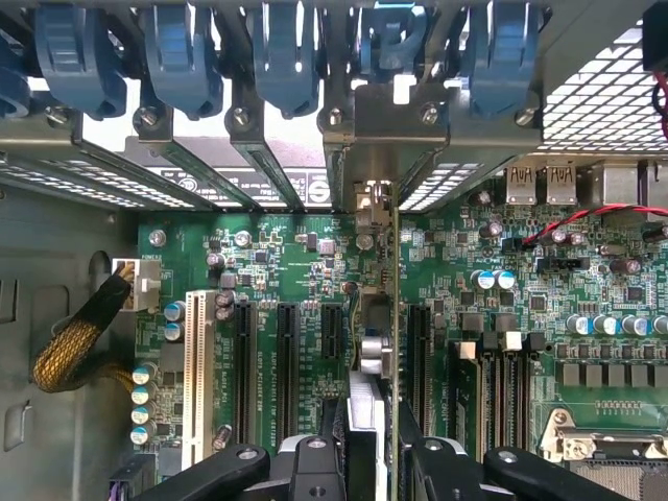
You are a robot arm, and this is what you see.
Let me know the depth of the motherboard at pixel (x=293, y=261).
About 19.9 centimeters
Let me know the depth of the spot at pixel (x=604, y=188).
About 16.8 centimeters
Let me know the depth of the spot at pixel (x=339, y=366).
About 19.6 centimeters
Let me know the depth of the spot at pixel (x=181, y=245).
About 20.0 centimeters
Let me know the depth of the spot at pixel (x=199, y=433).
About 18.3 centimeters
